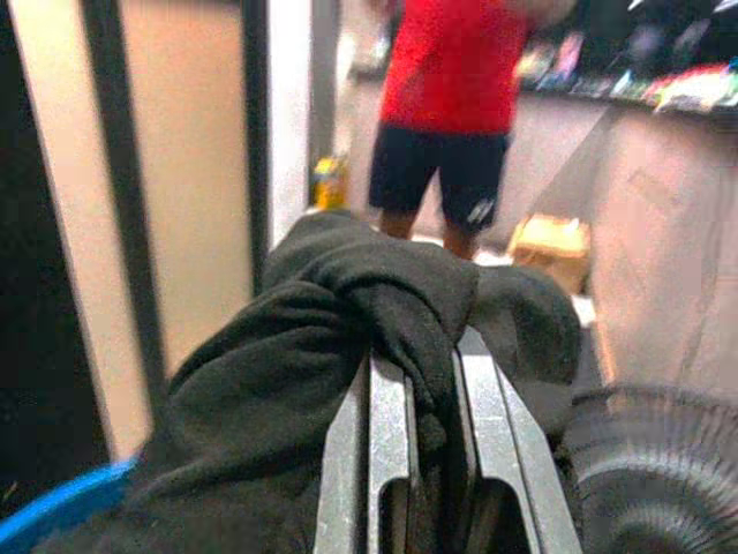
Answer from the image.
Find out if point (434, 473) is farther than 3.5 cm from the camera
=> Yes.
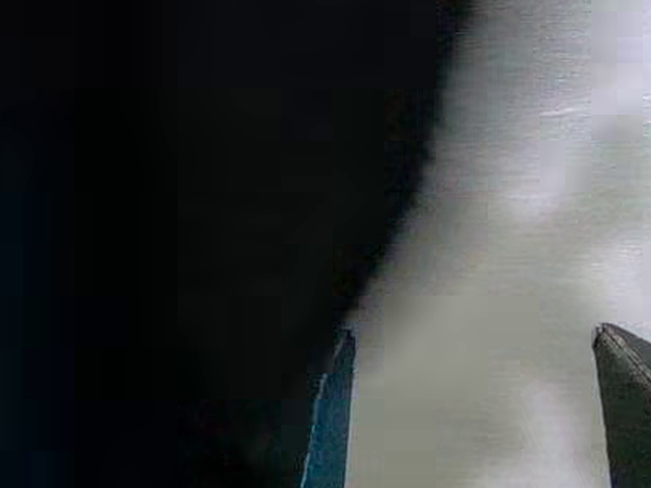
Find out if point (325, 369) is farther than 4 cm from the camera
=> Yes.
